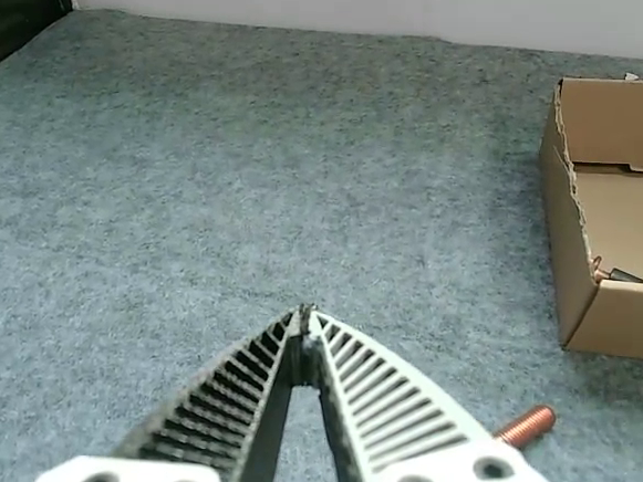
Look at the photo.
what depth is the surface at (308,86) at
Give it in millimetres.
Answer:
About 406 mm.
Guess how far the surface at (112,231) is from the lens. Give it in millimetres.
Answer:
About 313 mm.
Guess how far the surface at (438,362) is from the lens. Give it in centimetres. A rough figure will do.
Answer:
About 23 cm.
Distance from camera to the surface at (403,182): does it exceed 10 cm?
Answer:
Yep.
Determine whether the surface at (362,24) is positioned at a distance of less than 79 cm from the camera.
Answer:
Yep.
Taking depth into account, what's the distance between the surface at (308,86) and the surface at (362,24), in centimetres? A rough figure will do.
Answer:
About 10 cm.
